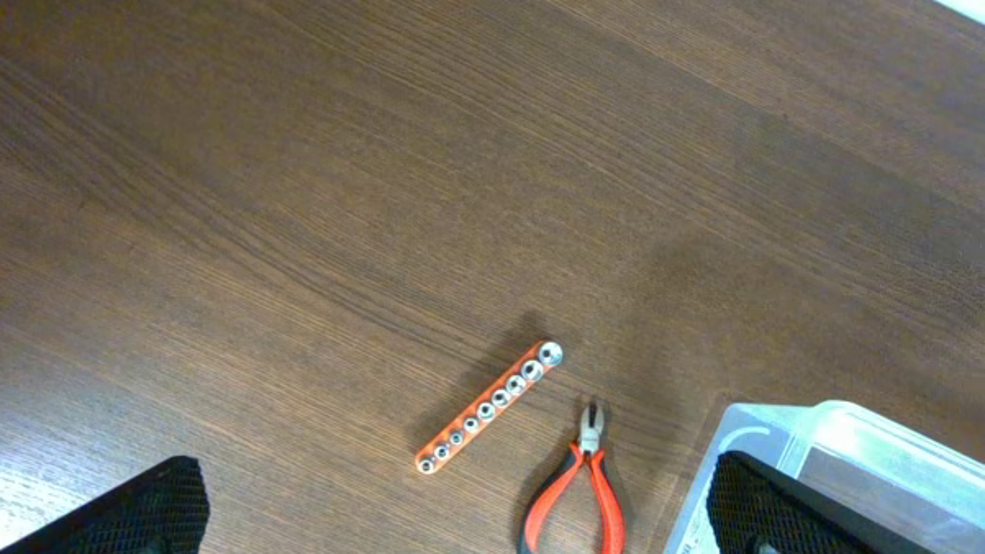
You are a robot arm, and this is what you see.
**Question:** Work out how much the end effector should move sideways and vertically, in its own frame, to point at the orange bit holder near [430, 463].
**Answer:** Go 0.021 m to the left and 0.179 m down.

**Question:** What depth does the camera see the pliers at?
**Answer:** 0.357 m, roughly.

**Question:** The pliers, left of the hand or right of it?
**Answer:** Pretty sure it's right.

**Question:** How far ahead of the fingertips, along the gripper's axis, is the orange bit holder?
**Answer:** 0.192 m.

